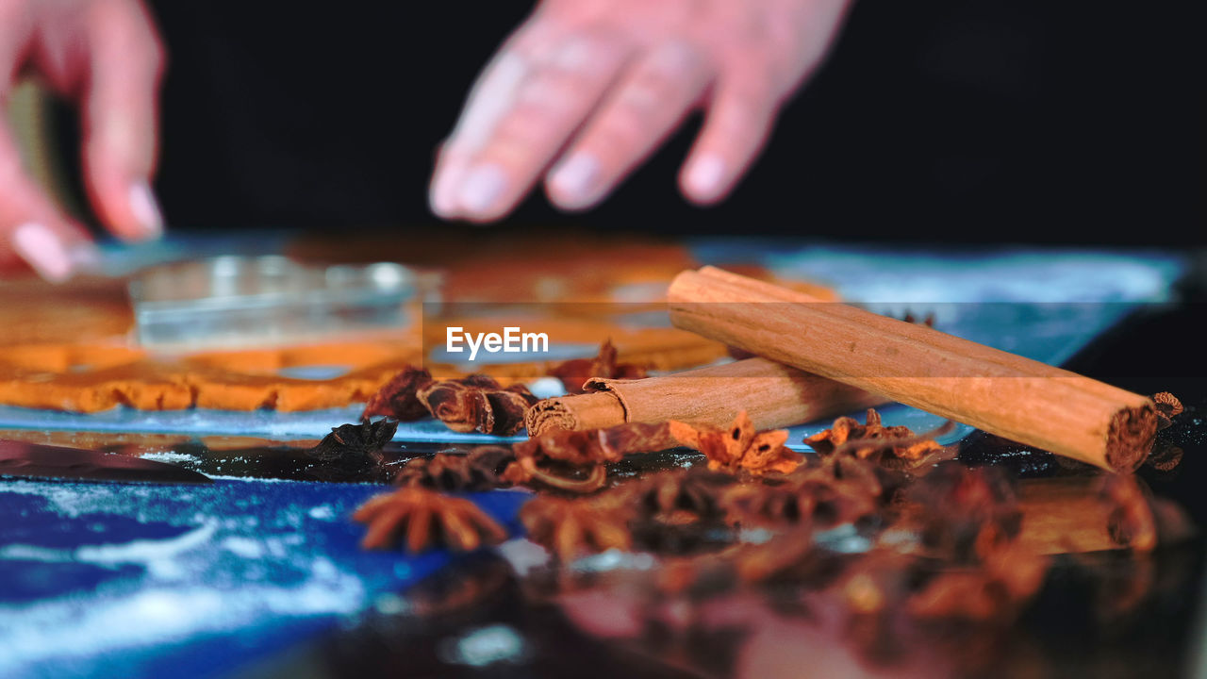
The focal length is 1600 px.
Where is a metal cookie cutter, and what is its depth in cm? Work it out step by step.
Position in the image: (264, 302)
Endpoints: (134, 307), (414, 295)
Apparent span = sqrt((414 - 134)^2 + (307 - 295)^2) = 280 px
True span ≈ 5.9 cm
Distance = focal length * true span / apparent span = 1600 * 5.9 / 280 = 33.7 cm
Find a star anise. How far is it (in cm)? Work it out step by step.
Position in the image: (583, 452)
Endpoints: (504, 472), (669, 434)
Apparent span = sqrt((669 - 504)^2 + (472 - 434)^2) = 169 px
True span ≈ 2.6 cm
Distance = focal length * true span / apparent span = 1600 * 2.6 / 169 = 24.6 cm
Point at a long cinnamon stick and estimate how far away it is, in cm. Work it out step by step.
Position in the image: (921, 369)
Endpoints: (671, 289), (1149, 438)
Apparent span = sqrt((1149 - 671)^2 + (438 - 289)^2) = 501 px
True span ≈ 8.1 cm
Distance = focal length * true span / apparent span = 1600 * 8.1 / 501 = 25.9 cm
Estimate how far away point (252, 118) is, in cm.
47.7
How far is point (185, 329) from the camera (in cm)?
32.3
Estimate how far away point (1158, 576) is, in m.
0.217
